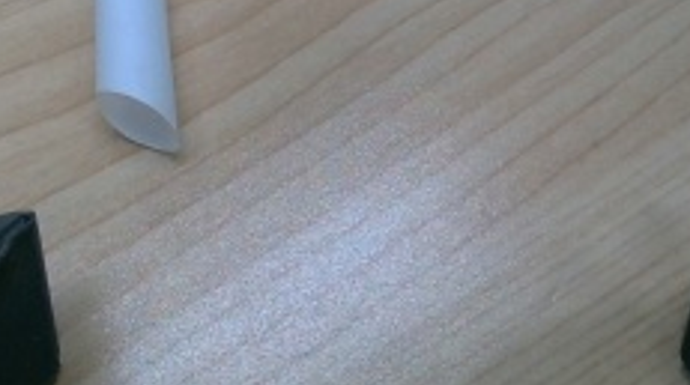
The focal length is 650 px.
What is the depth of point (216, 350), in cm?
9.6
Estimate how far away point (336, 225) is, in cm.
10.4
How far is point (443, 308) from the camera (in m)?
0.10
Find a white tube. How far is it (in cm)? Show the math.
Location: (132, 22)
Edge pixels: (96, 24), (165, 18)
Span in the image = √((165 - 96)² + (24 - 18)²) = 69 px
Actual span ≈ 1.1 cm
Depth = focal length × actual span / span in the image = 650 × 1.1 / 69 = 10.4 cm
